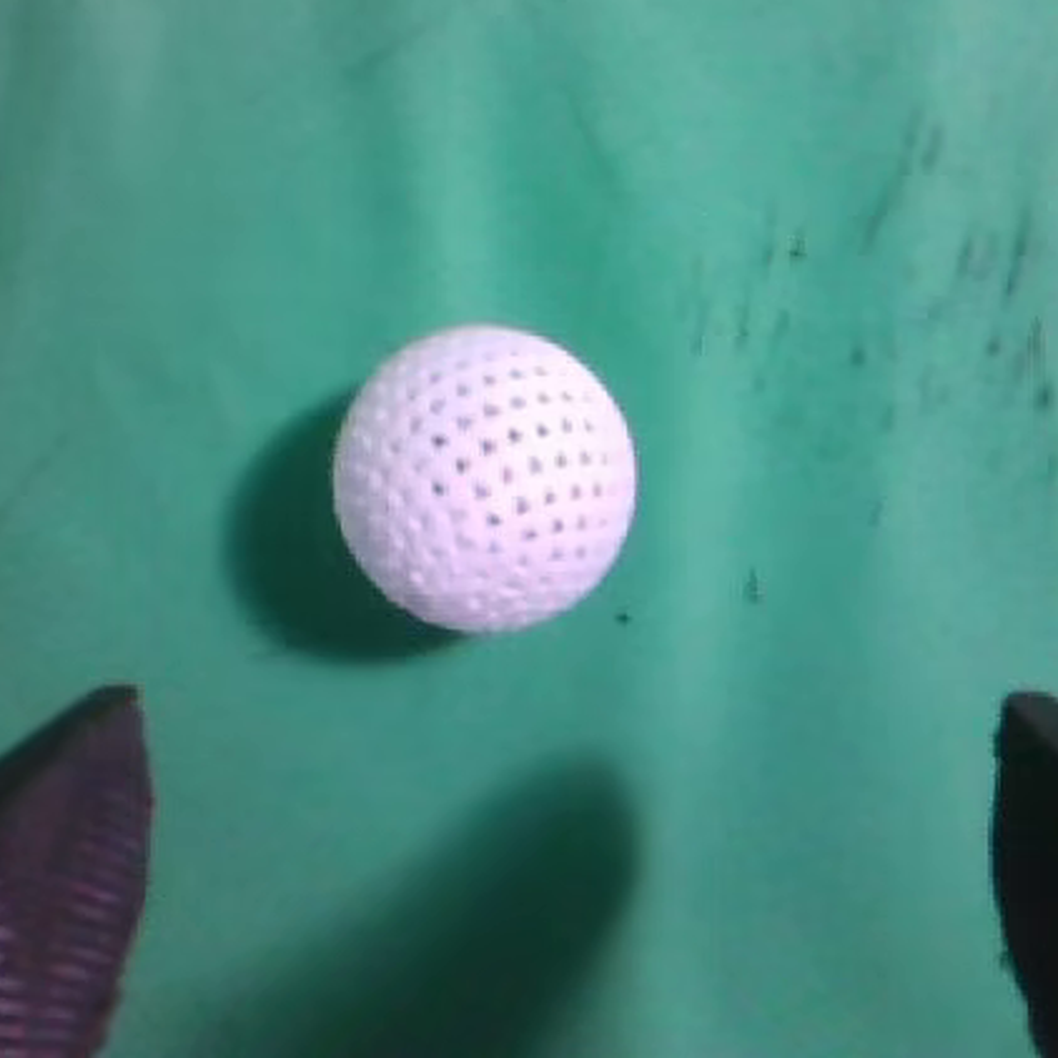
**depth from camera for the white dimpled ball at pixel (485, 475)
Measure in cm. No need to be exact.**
15 centimetres

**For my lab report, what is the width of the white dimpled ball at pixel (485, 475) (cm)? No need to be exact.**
4 centimetres

